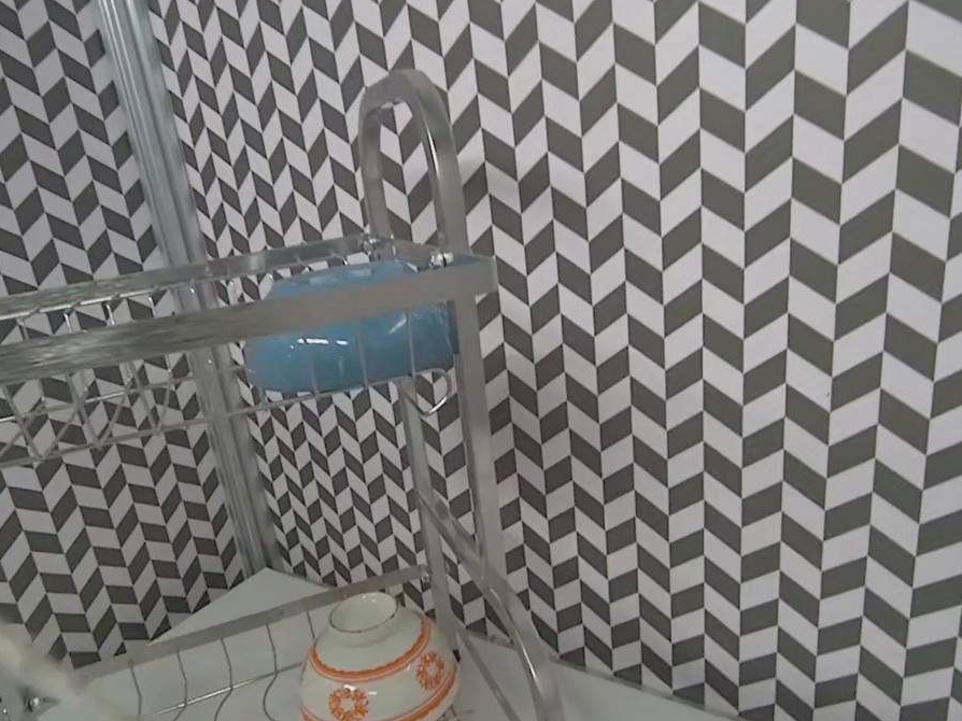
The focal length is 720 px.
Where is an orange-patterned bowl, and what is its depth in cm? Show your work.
Location: (378, 689)
Opposite edges: (313, 644), (443, 714)
Size in the image = √((443 − 313)² + (714 − 644)²) = 148 px
Actual size ≈ 9.6 cm
Depth = focal length × actual size ÷ size in the image = 720 × 9.6 ÷ 148 = 46.7 cm
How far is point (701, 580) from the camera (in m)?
0.49
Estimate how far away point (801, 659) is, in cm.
46.1
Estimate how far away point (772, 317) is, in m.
0.41
